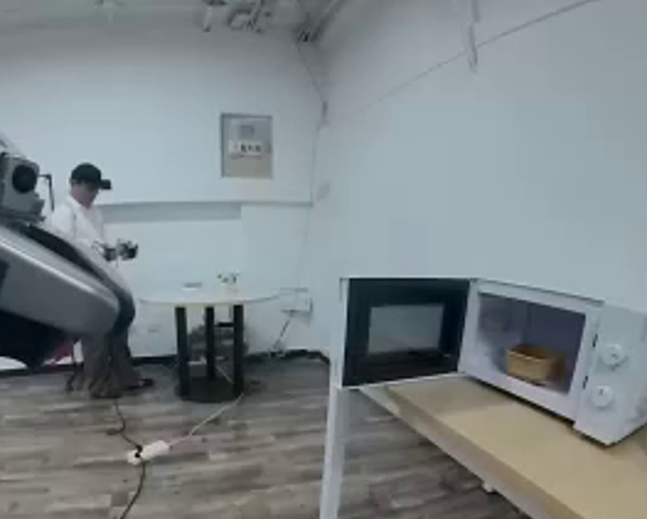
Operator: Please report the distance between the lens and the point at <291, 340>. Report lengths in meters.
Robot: The point at <291, 340> sits about 3.498 m away.
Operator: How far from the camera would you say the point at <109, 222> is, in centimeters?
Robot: Looks like 273.8 cm.
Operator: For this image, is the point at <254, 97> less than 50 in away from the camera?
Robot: no
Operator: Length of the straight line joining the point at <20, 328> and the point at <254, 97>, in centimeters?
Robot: That's roughly 349.1 cm.
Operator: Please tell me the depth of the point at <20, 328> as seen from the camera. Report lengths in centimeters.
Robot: The depth is 16.0 cm.
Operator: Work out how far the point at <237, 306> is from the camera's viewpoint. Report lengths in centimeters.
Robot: Around 246.3 cm.
